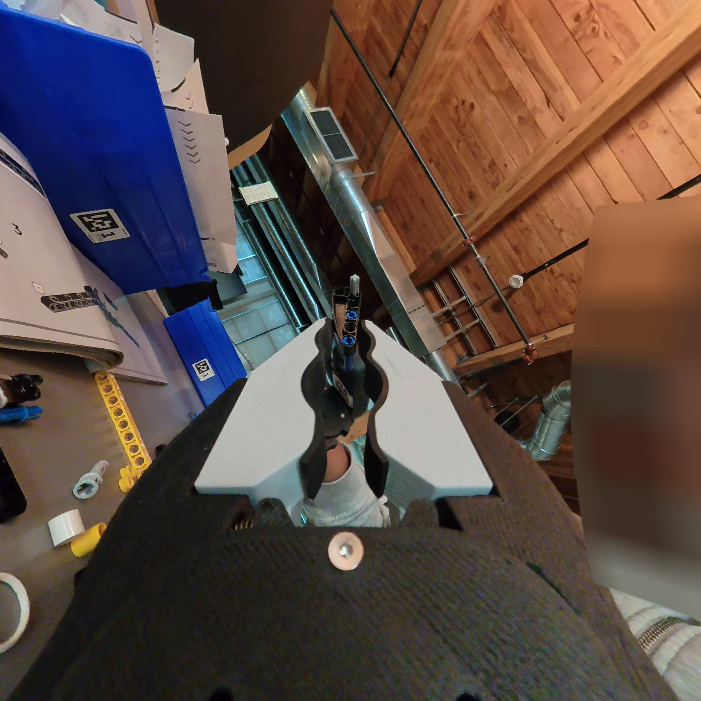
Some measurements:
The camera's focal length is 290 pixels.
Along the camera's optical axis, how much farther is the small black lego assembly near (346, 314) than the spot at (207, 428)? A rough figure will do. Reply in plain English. The small black lego assembly near (346, 314) is 7 centimeters farther back.
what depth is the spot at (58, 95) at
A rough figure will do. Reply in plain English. Estimated at 16 centimeters.
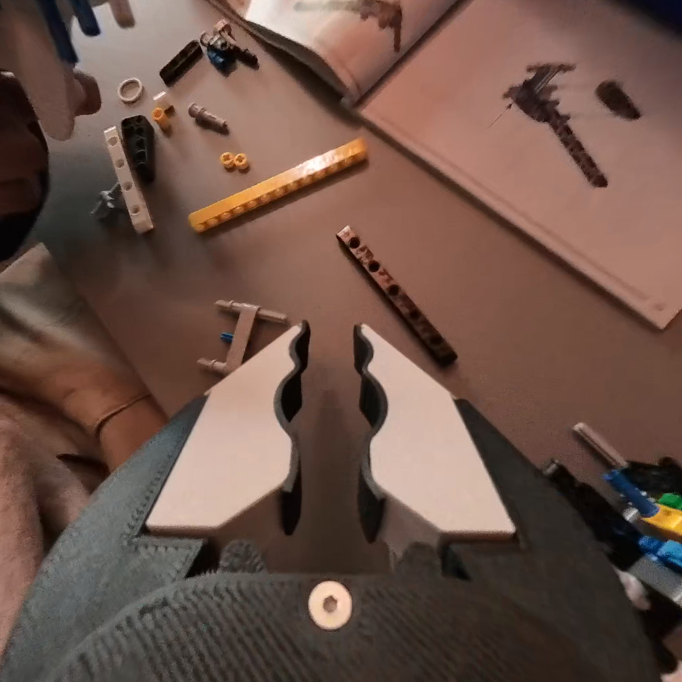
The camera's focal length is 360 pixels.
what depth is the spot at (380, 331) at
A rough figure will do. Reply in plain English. Estimated at 18 centimeters.
